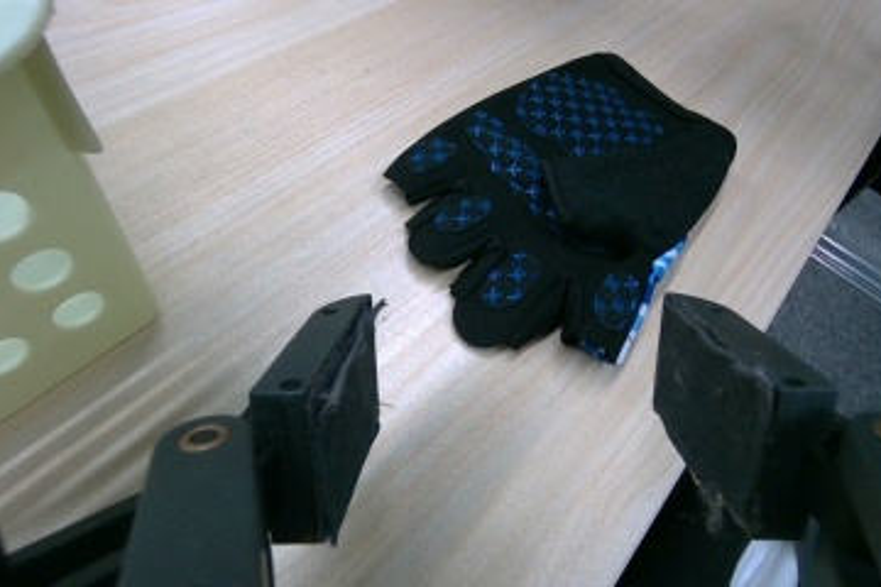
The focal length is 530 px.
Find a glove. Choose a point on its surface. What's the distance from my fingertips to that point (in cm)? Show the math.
Where the fingertips would meet: at (522, 328), depth ≈ 11.4 cm
Glove: at (568, 174), depth ≈ 16.5 cm
Ahead = object depth - fingertip depth = 16.5 - 11.4 = 5.1 cm
Right of the fingertips ≈ 1.9 cm
Down from the fingertips ≈ -4.4 cm
Distance = √(ahead² + right² + down²) = √(5.1² + 1.9² + (-4.4)²) = 7.0 cm
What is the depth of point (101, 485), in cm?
11.0
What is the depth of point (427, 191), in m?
0.163
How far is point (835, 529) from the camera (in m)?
0.062
